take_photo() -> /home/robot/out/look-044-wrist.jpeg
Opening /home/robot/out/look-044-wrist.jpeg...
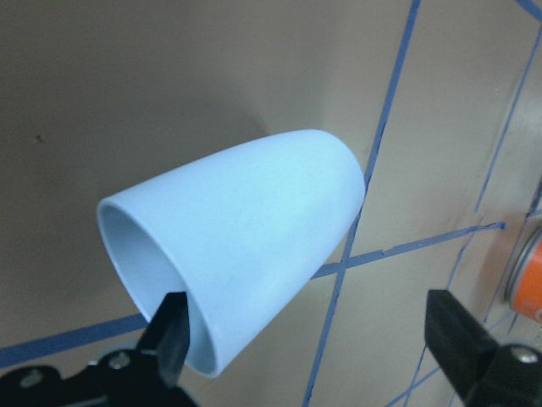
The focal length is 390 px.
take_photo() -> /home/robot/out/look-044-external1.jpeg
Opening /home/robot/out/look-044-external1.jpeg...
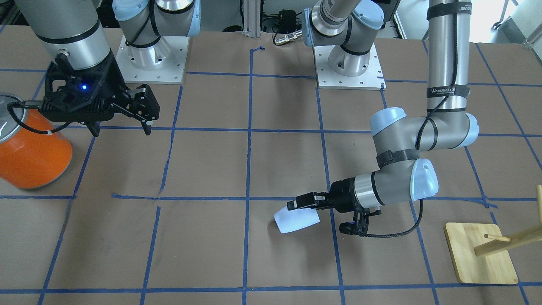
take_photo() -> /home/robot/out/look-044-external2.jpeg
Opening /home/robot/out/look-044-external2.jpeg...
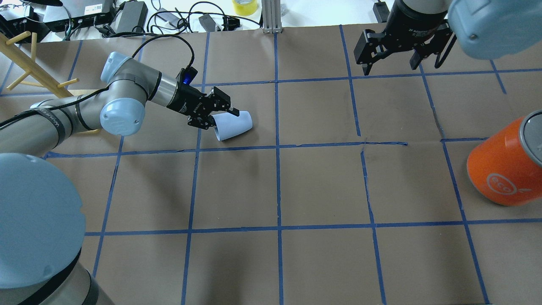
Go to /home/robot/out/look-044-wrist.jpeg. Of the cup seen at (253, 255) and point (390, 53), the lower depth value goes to the cup seen at (253, 255).
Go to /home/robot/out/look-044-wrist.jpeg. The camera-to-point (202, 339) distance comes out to 15.4 centimetres.
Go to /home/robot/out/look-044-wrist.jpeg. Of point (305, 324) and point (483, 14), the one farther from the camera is point (483, 14).
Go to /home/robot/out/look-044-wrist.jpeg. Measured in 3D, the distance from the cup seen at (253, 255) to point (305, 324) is 17.5 centimetres.
